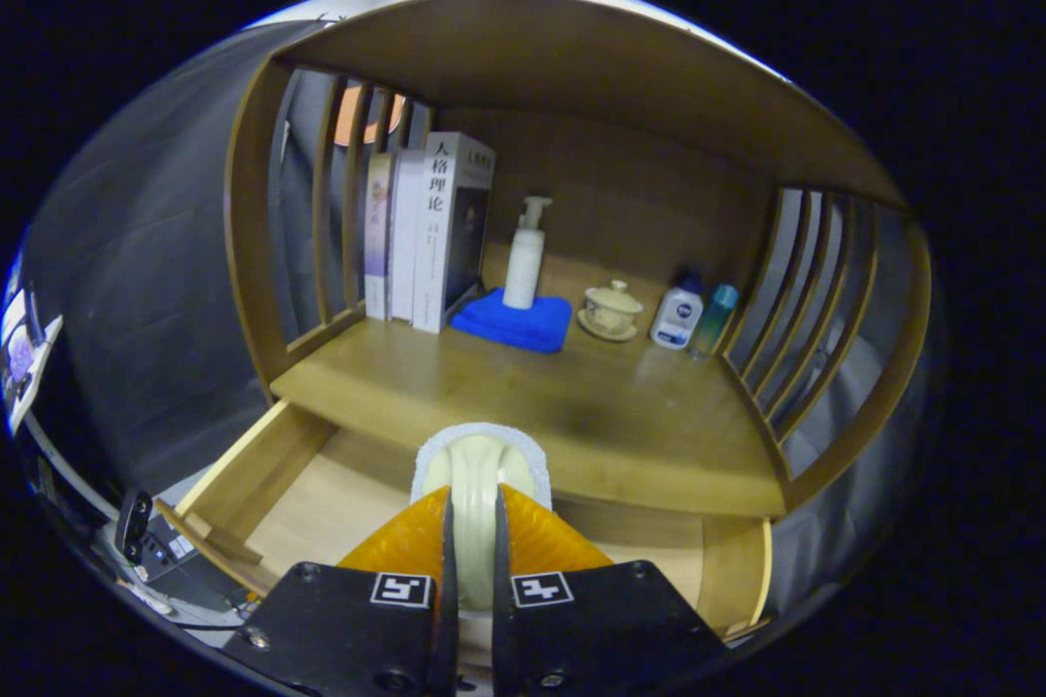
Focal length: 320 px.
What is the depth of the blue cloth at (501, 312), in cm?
40.8
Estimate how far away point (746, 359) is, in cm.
32.5
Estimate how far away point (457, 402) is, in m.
0.278
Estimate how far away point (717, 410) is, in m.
0.293
